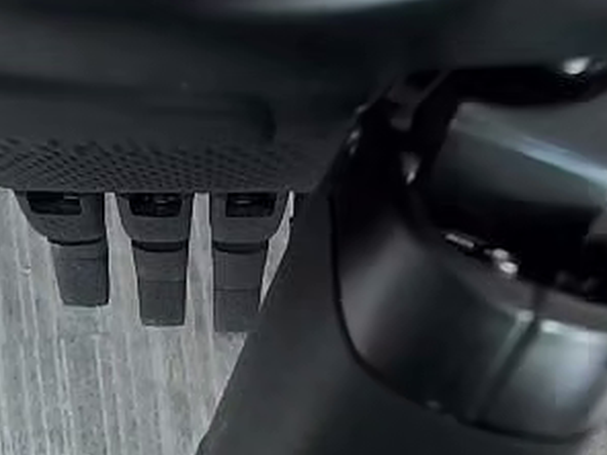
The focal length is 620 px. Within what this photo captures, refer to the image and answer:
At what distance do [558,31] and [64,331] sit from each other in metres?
0.558

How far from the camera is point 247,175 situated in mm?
81

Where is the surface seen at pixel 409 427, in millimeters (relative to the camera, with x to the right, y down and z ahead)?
(9, 18, 55)

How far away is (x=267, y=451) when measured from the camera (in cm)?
6.2

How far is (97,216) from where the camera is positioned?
0.126 metres

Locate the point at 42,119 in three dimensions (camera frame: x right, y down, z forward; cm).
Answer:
(-2.7, -1.1, 6.4)

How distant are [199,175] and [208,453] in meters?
0.036

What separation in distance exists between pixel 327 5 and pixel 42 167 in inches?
1.79

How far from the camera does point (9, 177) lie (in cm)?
8.5

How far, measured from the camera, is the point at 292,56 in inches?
2.24

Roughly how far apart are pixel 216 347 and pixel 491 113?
20.58 inches

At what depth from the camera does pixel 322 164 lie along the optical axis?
7.7 centimetres

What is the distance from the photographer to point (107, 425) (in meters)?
0.540

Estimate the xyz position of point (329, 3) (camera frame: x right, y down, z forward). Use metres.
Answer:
(0.002, -0.018, 0.054)

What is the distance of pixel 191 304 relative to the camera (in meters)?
0.559

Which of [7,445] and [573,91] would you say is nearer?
[573,91]

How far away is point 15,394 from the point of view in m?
0.537

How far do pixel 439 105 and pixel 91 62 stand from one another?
0.103 ft

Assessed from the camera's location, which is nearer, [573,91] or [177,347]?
[573,91]

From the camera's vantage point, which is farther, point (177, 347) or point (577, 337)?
point (177, 347)

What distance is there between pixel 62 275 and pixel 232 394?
0.313 feet
